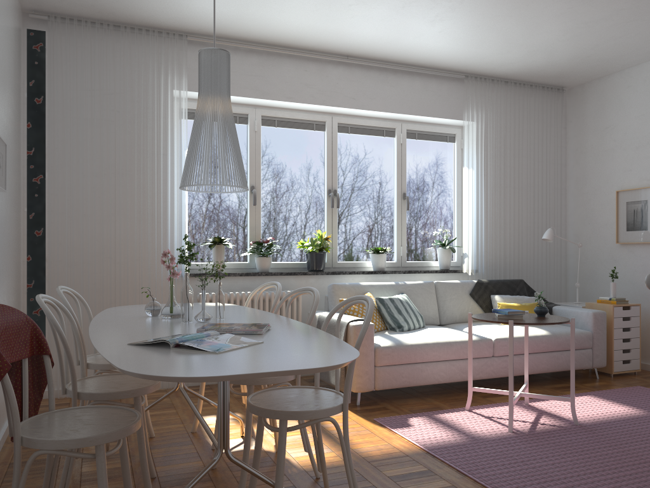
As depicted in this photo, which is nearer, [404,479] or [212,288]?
[404,479]

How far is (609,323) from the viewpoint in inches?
197

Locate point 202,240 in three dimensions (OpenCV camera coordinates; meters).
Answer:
(-1.08, -0.12, 4.98)

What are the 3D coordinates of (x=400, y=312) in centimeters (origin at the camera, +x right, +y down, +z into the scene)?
(62, 48, 463)

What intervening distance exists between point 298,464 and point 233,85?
323cm

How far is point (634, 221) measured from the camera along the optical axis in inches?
212

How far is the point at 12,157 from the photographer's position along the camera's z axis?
3.70 meters

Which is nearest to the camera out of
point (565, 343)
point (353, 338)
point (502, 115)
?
point (353, 338)

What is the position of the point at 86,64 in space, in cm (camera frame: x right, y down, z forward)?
(-183, -145, 431)

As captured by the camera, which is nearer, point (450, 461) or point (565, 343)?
point (450, 461)

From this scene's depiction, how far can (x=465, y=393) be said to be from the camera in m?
4.44

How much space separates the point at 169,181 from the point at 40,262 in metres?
1.15

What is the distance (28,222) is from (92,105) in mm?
1011

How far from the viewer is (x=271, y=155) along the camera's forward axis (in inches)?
205

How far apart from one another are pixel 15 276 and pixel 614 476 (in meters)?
3.81

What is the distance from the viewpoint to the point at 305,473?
2.81 m

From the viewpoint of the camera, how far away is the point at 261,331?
225cm

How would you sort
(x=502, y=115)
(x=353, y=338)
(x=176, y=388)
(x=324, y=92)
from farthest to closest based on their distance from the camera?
1. (x=502, y=115)
2. (x=324, y=92)
3. (x=353, y=338)
4. (x=176, y=388)

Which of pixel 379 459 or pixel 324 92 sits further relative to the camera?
pixel 324 92

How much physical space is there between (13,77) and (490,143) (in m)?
4.25

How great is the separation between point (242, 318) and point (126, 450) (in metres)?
0.90

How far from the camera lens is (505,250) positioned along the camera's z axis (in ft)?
19.2

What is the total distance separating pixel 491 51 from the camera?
5.03 m
